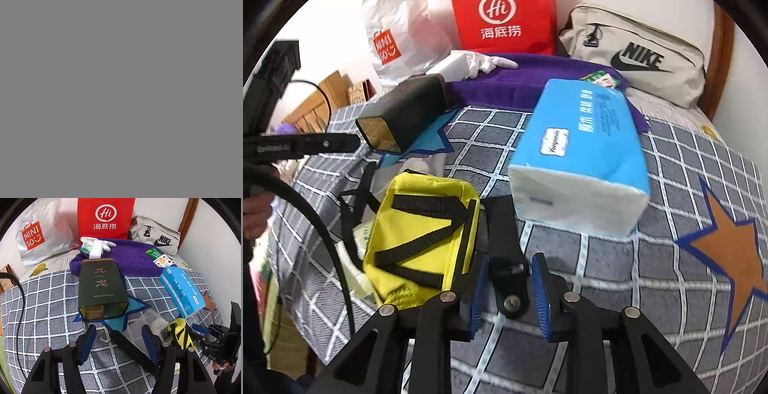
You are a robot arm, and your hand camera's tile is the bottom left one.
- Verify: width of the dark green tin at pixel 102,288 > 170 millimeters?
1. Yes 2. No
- 2. No
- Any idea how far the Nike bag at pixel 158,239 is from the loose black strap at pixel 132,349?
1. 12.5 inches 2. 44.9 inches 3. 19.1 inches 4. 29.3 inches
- 3. 19.1 inches
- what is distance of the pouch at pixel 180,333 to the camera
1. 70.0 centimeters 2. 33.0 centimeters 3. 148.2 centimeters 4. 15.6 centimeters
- 4. 15.6 centimeters
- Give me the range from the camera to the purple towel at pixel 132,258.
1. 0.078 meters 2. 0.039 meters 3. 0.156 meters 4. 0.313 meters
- 4. 0.313 meters
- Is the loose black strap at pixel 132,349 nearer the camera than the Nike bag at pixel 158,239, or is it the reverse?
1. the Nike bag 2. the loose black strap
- 2. the loose black strap
